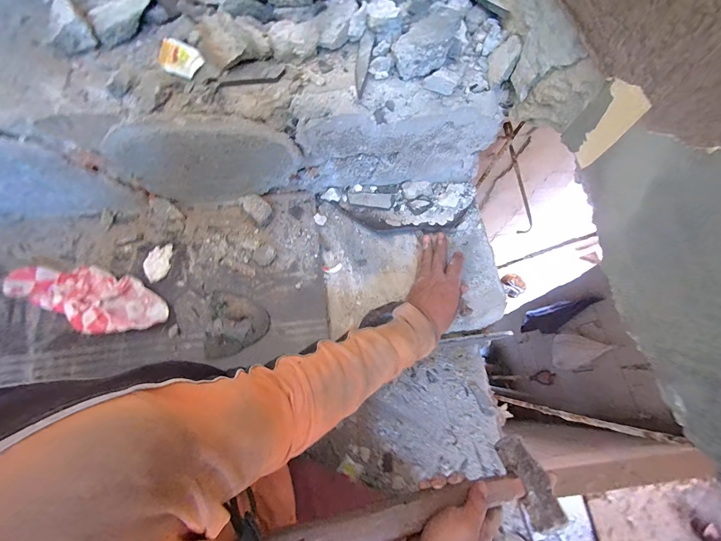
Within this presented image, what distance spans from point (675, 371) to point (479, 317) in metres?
0.252

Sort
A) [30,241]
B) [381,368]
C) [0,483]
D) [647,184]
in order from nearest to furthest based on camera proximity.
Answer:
[0,483]
[647,184]
[381,368]
[30,241]

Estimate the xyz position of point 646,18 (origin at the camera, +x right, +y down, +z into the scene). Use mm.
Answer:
(212, -187, 227)

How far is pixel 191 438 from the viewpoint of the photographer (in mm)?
165

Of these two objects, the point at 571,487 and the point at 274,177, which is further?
the point at 571,487

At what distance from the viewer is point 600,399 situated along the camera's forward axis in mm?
1766

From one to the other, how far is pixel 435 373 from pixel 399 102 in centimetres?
48.0

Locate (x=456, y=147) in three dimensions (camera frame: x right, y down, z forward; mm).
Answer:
(148, -190, 470)

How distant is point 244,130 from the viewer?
40.2 centimetres

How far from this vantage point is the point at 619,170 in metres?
0.267

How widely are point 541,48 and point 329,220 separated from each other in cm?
36.0

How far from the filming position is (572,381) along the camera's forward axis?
6.613ft

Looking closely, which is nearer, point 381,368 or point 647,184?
point 647,184

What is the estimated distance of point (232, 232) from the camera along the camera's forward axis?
0.512 meters

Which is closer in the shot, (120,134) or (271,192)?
(120,134)

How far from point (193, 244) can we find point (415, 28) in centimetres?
45.0

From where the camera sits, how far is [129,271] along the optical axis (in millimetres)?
479

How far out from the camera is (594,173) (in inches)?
11.54

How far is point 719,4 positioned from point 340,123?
0.334m

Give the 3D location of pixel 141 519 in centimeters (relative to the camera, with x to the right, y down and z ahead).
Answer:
(-9.0, 10.3, 12.6)

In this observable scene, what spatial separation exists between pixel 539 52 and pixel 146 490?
0.503 meters

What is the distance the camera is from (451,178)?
53.8cm

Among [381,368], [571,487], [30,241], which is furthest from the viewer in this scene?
[571,487]
